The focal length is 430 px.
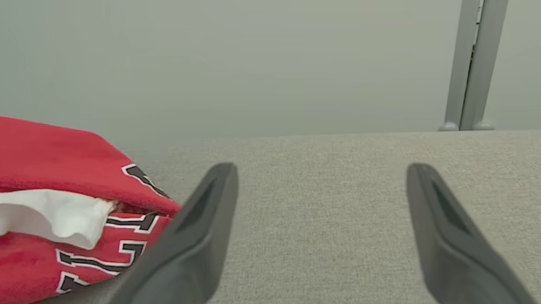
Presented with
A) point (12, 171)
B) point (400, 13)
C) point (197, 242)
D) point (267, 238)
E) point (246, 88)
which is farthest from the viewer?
point (246, 88)

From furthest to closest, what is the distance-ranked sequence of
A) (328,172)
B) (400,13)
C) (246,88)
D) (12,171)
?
(246,88) → (400,13) → (328,172) → (12,171)

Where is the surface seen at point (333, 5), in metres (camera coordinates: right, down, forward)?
(0.102, -0.236, 0.684)

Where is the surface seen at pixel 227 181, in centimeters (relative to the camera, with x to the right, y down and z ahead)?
(-0.9, 0.7, 9.7)

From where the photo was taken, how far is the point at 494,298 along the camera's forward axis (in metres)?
0.066

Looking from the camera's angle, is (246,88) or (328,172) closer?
(328,172)

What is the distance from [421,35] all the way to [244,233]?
529mm

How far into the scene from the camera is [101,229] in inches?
11.35

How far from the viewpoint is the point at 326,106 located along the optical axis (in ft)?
2.522

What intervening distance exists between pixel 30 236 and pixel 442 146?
14.71 inches

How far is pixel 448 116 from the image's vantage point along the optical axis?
2.527ft

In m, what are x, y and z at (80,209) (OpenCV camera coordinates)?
(-0.122, 0.037, 0.285)

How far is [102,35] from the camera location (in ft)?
2.376

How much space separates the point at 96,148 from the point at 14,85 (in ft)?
1.785

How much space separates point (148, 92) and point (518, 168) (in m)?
0.603

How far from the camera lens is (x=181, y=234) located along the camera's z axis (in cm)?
8.3

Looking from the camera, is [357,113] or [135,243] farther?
[357,113]

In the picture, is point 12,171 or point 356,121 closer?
point 12,171

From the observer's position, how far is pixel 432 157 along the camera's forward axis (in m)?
0.416

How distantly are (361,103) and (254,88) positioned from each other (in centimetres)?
19.3

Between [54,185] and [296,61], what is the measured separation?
20.22 inches

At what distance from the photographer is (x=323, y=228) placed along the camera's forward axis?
0.326 meters

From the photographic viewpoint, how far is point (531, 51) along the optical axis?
0.699 meters
